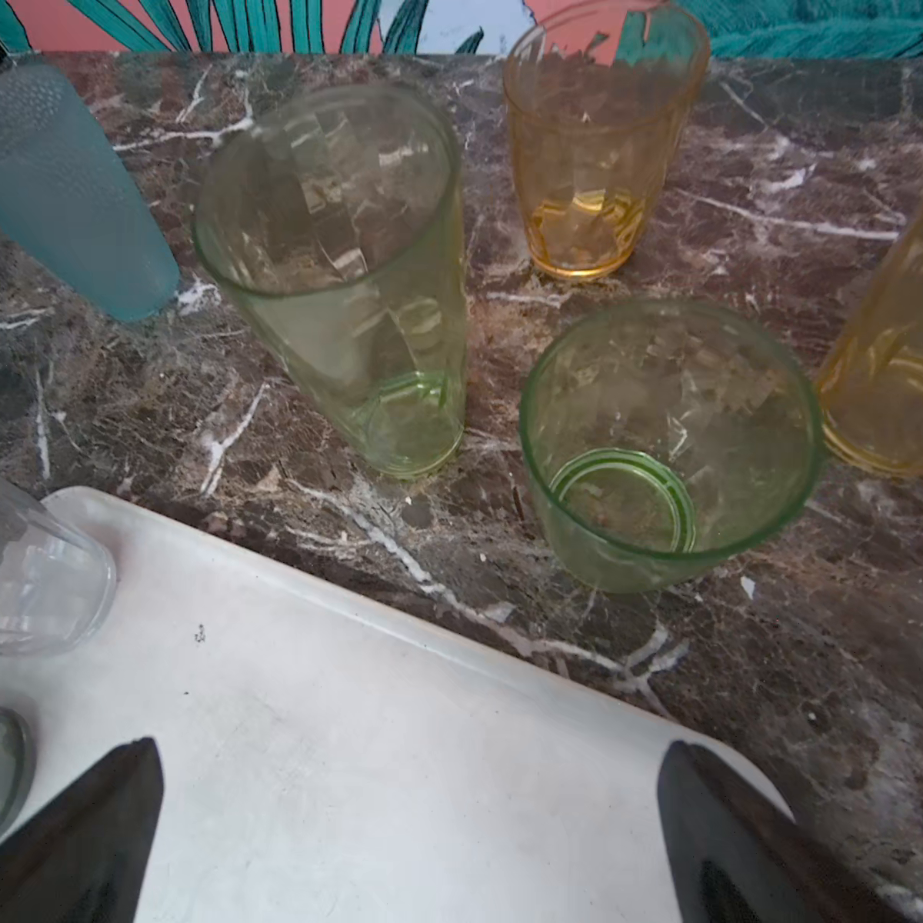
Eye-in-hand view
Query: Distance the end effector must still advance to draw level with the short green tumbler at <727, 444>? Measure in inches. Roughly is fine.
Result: 4 inches.
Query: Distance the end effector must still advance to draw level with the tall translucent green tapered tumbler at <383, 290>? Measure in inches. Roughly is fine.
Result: 4 inches.
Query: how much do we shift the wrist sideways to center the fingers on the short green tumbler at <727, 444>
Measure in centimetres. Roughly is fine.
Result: 12 centimetres right.
